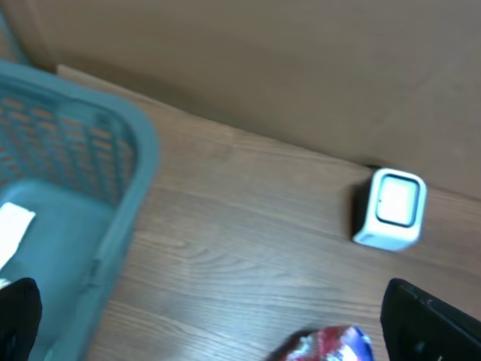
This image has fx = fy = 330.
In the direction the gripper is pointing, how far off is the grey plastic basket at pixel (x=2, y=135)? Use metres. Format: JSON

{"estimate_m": 0.348}

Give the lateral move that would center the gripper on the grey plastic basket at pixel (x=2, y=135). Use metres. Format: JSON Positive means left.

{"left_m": 0.275}

